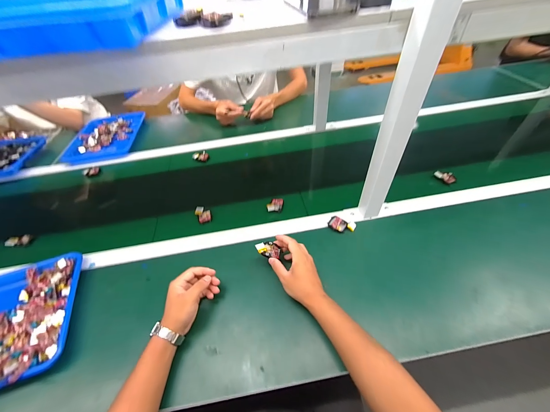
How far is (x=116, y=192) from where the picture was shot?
1.27 meters

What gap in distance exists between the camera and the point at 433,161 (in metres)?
1.68

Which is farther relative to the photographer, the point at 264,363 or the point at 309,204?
the point at 309,204

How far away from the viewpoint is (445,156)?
5.184 feet

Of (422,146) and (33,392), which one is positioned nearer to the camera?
(33,392)

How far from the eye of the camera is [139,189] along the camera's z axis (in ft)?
4.04

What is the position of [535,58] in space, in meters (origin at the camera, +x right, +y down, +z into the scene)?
(1.185, -0.670, 1.070)

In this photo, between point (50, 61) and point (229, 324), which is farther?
point (229, 324)

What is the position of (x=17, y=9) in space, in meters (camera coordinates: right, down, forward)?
(-0.260, -0.198, 0.238)

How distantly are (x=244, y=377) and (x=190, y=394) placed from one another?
0.09 m

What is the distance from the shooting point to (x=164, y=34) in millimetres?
329

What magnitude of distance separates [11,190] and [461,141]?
2.25 m

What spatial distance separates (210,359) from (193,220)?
333 mm

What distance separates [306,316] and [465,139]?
1.58m

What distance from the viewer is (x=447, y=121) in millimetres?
1484

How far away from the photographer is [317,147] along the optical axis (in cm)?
93.4

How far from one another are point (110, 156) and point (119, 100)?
162.2cm

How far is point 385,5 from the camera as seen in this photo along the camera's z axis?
320 millimetres

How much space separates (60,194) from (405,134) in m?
1.34

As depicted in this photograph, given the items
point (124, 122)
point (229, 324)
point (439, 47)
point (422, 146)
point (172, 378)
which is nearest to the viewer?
point (439, 47)

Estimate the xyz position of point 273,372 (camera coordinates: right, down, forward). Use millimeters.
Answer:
(-3, 283, 400)

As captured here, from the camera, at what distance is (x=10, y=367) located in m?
0.41

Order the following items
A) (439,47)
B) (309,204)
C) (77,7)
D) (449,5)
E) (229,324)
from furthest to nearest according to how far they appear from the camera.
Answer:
(309,204) > (229,324) > (439,47) > (449,5) > (77,7)
